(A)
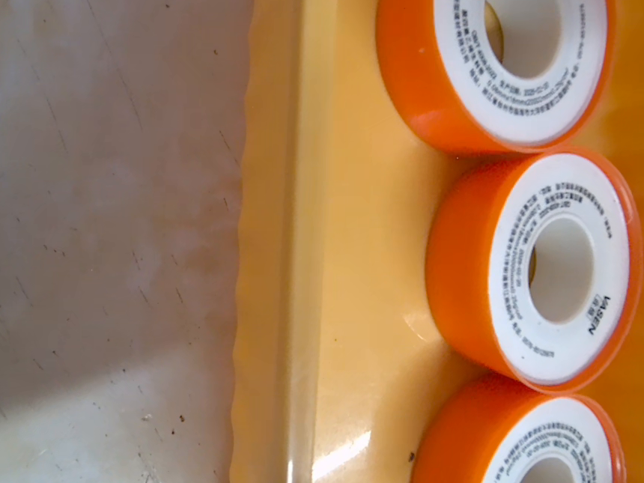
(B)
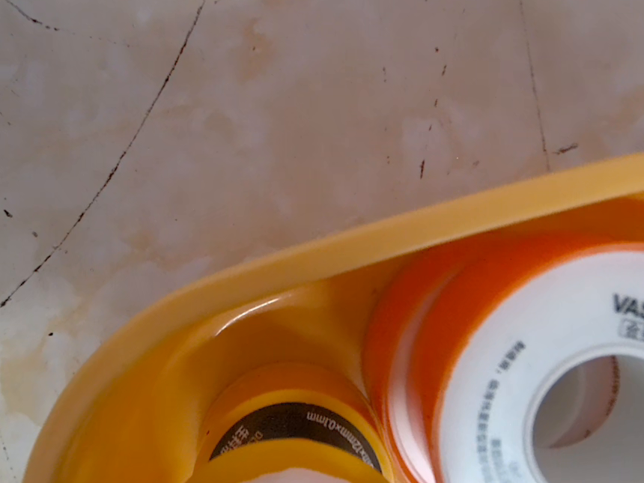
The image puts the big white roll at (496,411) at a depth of 4 inches.
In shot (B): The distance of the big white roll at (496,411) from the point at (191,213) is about 3 inches.
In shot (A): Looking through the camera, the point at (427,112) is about 6 inches away.
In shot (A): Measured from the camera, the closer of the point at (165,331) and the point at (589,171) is the point at (165,331).
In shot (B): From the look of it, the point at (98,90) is 5 inches from the camera.
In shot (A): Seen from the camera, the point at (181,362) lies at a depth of 5 inches.
